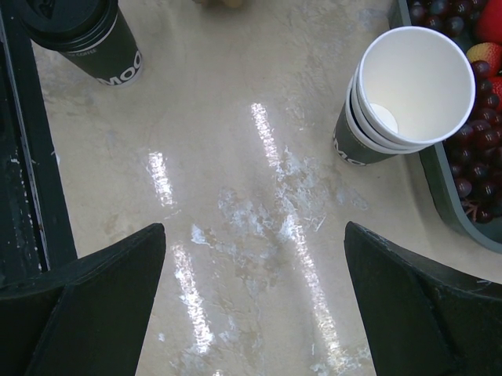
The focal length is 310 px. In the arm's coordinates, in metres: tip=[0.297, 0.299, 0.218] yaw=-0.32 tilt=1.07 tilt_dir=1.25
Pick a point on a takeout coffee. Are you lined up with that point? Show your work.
Takeout coffee: pixel (82, 35)
Going straight down, the gripper lands at: (256, 242)
Gap right in the picture ≈ -0.155 m
Gap up in the picture ≈ 0.181 m
Picture right, in the arm's axes = (cos(yaw), sin(yaw)) = (cos(-0.32), sin(-0.32)) = (0.949, -0.315)
Picture up, in the arm's axes = (-sin(yaw), cos(yaw)) = (0.315, 0.949)
Move = gap right × picture right + gap up × picture up = -0.155 × (0.949, -0.315) + 0.181 × (0.315, 0.949) = (-0.090, 0.221) m
Goal = tip + move = (0.297, 0.299) + (-0.090, 0.221) = (0.207, 0.520) m
Length of the move = √((-0.090)² + 0.221²) = 0.239 m
Lined up (within 0.02 m)? 0.239 ≥ 0.02, so no
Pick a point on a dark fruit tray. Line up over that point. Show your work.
Dark fruit tray: pixel (451, 204)
Going straight down, the gripper lands at: (256, 242)
Gap right in the picture ≈ 0.187 m
Gap up in the picture ≈ 0.034 m
Picture right, in the arm's axes = (cos(yaw), sin(yaw)) = (cos(-0.32), sin(-0.32)) = (0.949, -0.315)
Picture up, in the arm's axes = (-sin(yaw), cos(yaw)) = (0.315, 0.949)
Move = gap right × picture right + gap up × picture up = 0.187 × (0.949, -0.315) + 0.034 × (0.315, 0.949) = (0.188, -0.027) m
Goal = tip + move = (0.297, 0.299) + (0.188, -0.027) = (0.485, 0.272) m
Length of the move = √(0.188² + (-0.027)²) = 0.190 m
Lined up before moving (within 0.02 m)? 0.190 ≥ 0.02, so no
